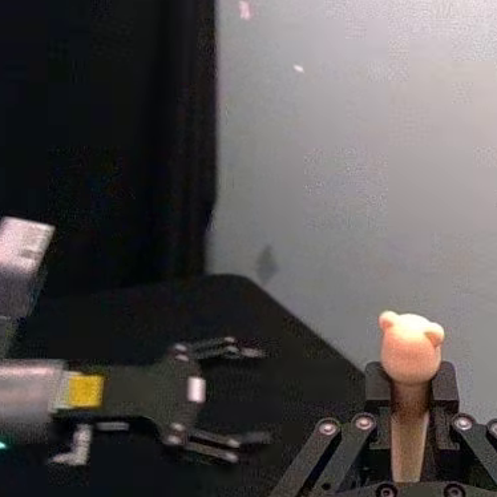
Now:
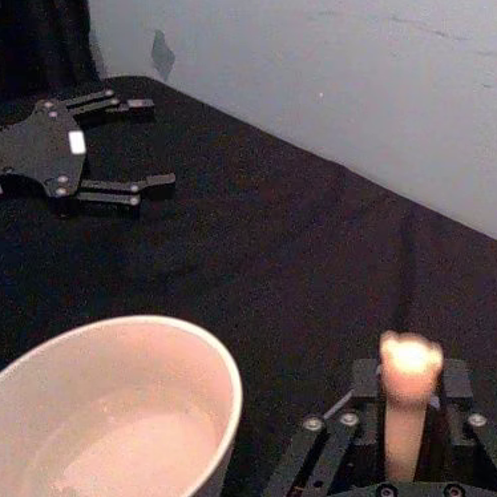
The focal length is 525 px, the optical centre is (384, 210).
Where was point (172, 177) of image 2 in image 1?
[267, 436]
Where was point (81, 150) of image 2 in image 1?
[197, 398]
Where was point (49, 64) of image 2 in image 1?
[169, 253]
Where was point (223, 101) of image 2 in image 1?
[311, 317]
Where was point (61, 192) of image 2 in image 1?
[175, 440]
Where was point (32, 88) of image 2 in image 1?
[148, 270]
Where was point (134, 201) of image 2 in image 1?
[232, 458]
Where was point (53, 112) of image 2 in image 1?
[182, 355]
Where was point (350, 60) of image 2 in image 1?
[433, 314]
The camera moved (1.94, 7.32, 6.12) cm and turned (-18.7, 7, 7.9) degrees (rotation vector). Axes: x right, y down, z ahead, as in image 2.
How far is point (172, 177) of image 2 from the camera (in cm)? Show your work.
Same point in image 1: (267, 436)
Lens distortion: small
Without the rotation = (267, 436) rotated by (18.7, -7, -7.9) degrees = (230, 273)
Parallax in y = 273 - 177 = 96 px
Pixels from centre = 273 - 210 = 63 px
Depth = (focal length * move down - pixels from centre * move ahead) / parallax = (525 * 7.32 - 63 * 6.12) / 96 = (3843 - 385.56) / 96 = 3457.44 / 96 = 36.0 cm
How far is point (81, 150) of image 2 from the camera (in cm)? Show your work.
Same point in image 1: (197, 398)
Lens distortion: small
Without the rotation = (197, 398) rotated by (18.7, -7, -7.9) degrees = (153, 251)
Parallax in y = 251 - 150 = 101 px
Pixels from centre = 251 - 210 = 41 px
Depth = (focal length * move down - pixels from centre * move ahead) / parallax = (525 * 7.32 - 41 * 6.12) / 101 = (3843 - 250.92) / 101 = 3592.08 / 101 = 35.6 cm
